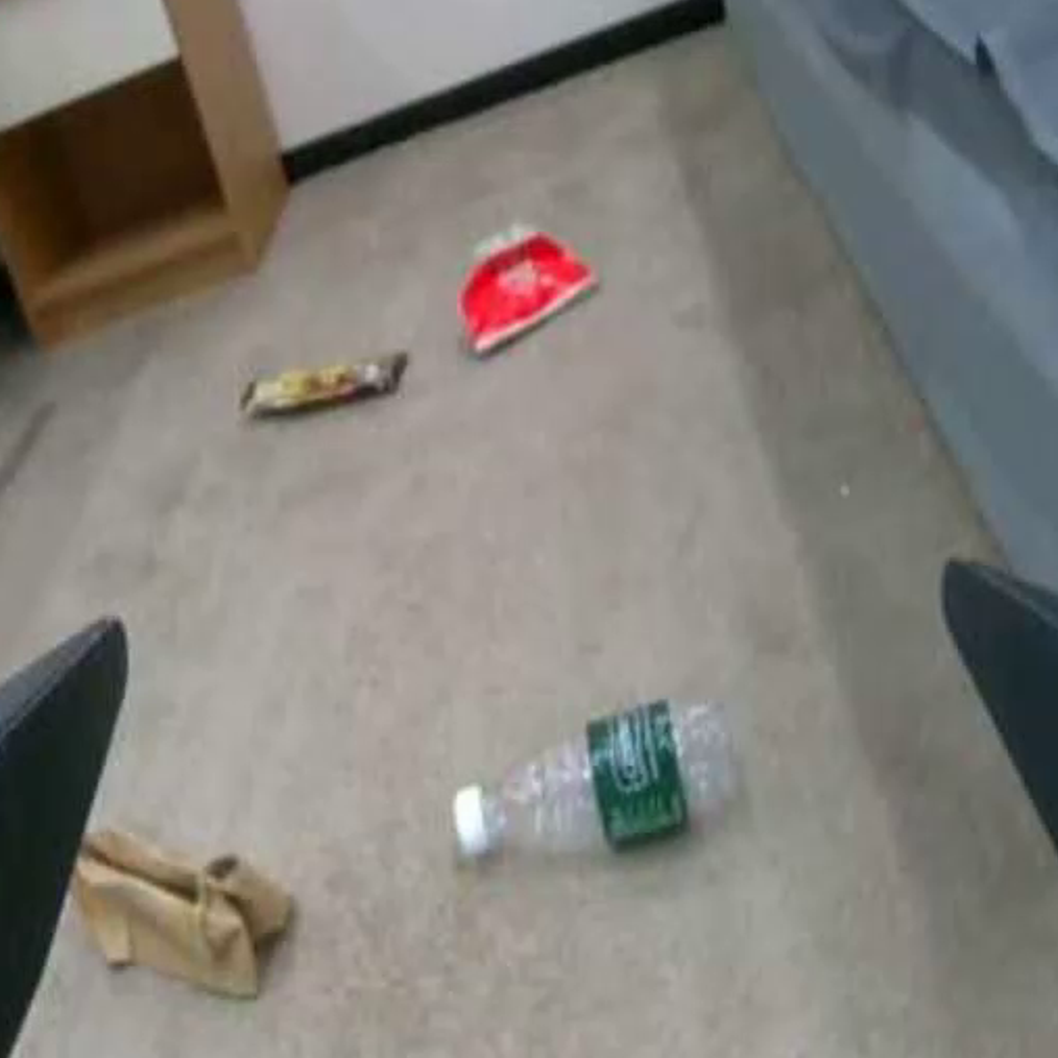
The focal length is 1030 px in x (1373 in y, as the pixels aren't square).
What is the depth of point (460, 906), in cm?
66.8
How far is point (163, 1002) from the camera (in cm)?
68.9
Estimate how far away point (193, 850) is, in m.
0.781
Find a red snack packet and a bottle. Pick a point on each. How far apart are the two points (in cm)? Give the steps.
Red snack packet: at (531, 278), depth ≈ 121.8 cm
Bottle: at (647, 773), depth ≈ 62.4 cm
Offset in the image plane ≈ 32.4 cm
Depth offset = 121.8 - 62.4 = 59.4 cm
Total distance = √(offset in the image plane² + depth offset²) = √(32.4² + 59.4²) = 67.7 cm
